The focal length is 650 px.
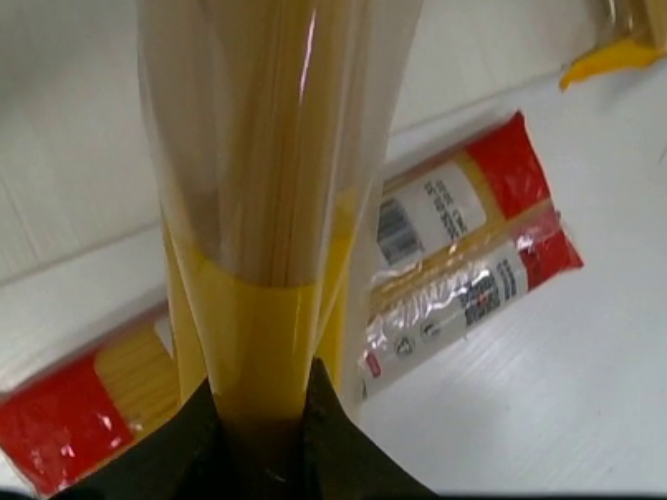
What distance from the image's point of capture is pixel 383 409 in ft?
1.059

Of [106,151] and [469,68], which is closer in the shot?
[106,151]

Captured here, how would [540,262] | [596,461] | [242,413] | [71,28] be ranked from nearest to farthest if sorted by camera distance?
[242,413]
[71,28]
[540,262]
[596,461]

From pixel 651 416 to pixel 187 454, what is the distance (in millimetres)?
370

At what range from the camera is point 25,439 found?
241mm

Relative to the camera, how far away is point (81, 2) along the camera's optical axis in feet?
0.719

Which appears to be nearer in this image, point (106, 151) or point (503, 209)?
point (106, 151)

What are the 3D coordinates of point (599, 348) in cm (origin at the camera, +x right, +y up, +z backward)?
(15.1, -5.6, -37.4)

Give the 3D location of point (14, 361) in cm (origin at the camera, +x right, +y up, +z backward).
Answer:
(-13.4, -4.7, -26.3)

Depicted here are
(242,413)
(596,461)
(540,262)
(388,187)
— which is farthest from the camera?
(596,461)

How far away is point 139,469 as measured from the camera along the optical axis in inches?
3.17

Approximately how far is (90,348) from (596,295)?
0.901 ft

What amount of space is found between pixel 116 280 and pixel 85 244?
0.070 metres

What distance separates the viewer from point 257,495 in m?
0.103

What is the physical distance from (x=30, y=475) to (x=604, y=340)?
307 mm

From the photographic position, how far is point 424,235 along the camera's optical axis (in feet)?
1.006

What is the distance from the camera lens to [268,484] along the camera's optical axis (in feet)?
0.338

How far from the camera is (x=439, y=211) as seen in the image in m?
0.311

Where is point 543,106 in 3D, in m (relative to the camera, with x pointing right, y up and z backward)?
(0.116, 0.079, -0.372)

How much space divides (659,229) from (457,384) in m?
0.163

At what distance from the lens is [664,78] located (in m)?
0.406

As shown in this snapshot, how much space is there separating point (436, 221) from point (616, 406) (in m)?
0.168

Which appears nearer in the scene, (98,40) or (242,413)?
(242,413)
